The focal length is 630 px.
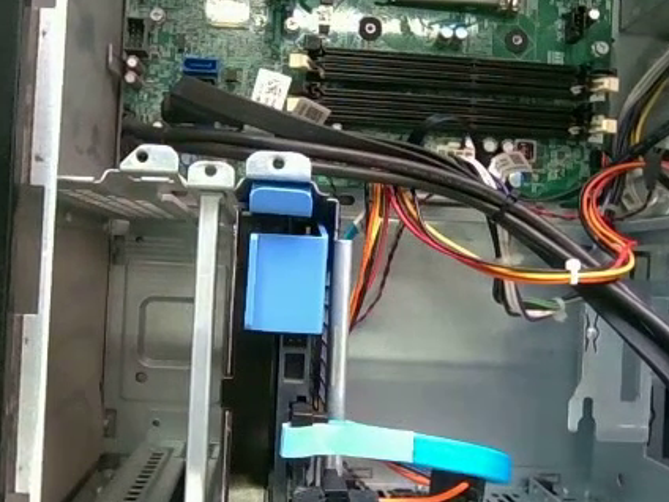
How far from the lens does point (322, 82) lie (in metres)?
0.308

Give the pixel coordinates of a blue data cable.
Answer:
(403, 449)

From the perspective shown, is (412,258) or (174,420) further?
(412,258)

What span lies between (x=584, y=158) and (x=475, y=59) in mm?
76

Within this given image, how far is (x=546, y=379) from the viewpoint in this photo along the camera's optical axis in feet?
1.111

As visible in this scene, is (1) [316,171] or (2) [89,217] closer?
(1) [316,171]

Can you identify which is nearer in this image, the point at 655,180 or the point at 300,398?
the point at 300,398

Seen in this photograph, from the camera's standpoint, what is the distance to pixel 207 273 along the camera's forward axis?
0.168 m

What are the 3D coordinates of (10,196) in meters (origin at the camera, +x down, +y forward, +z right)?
(-0.013, 0.143, -0.077)

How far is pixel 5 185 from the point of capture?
0.468 feet

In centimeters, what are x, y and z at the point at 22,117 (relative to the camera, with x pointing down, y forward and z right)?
(-3.2, 14.6, -7.5)

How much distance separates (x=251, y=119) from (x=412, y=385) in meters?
0.168

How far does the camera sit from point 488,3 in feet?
1.045

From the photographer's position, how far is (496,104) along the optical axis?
31.5 cm

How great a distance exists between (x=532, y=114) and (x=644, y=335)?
13.1 centimetres

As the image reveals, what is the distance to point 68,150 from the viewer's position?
23.1 centimetres

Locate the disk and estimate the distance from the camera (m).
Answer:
(286, 283), 0.166 m

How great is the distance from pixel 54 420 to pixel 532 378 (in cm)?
23.9

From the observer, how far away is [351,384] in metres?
0.326
